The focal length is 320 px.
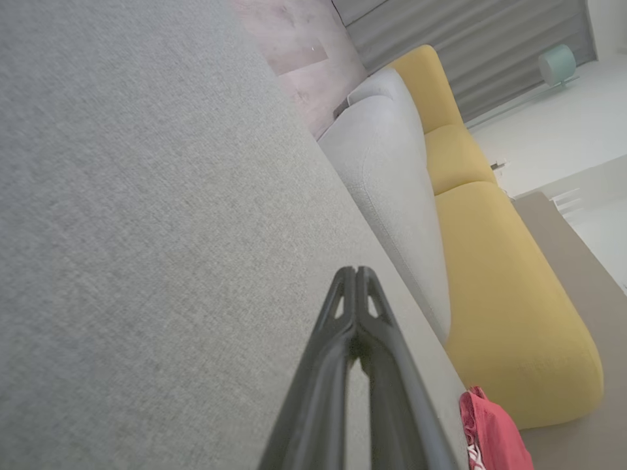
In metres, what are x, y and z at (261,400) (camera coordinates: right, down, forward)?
(-0.029, 0.092, 0.177)

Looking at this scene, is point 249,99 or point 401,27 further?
point 401,27

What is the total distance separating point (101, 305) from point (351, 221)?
0.283 meters

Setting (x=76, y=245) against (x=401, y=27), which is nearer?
(x=76, y=245)

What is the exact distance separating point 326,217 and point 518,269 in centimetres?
92.0

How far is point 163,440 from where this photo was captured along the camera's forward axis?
0.444ft

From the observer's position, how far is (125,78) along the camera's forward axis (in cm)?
19.0

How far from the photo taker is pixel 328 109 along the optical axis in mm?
1778

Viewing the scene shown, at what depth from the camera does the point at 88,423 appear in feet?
0.392

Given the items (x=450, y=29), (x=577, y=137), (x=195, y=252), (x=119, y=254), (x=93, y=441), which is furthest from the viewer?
(x=450, y=29)

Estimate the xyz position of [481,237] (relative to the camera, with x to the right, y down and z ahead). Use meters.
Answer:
(0.665, 0.010, 1.195)

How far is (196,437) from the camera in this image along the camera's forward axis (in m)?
0.145

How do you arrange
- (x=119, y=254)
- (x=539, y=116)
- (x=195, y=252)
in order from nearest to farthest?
(x=119, y=254) < (x=195, y=252) < (x=539, y=116)

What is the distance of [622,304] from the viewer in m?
0.942

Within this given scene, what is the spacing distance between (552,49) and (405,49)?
55.35 inches

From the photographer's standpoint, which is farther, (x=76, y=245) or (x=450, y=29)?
(x=450, y=29)

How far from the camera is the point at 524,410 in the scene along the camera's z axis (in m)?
0.780

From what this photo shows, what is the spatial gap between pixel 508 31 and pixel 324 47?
83.54 inches

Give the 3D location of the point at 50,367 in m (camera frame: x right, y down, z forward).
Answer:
(-0.092, 0.046, 0.117)

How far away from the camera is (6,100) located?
5.41 inches

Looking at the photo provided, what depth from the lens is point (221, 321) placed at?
0.176 m

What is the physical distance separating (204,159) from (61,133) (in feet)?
0.250

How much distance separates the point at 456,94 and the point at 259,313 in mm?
3892
